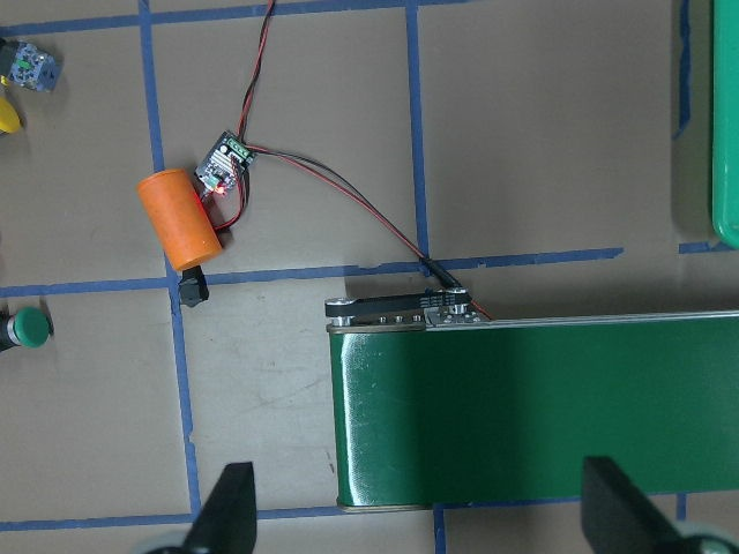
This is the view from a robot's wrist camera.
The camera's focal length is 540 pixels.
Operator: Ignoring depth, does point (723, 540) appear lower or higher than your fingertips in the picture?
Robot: lower
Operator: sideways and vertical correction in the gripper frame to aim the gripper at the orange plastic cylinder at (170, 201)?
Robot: left: 18.9 cm / up: 9.0 cm
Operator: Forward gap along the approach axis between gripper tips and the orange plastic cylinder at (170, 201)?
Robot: ~31.1 cm
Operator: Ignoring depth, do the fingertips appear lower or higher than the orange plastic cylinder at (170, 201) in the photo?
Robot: lower
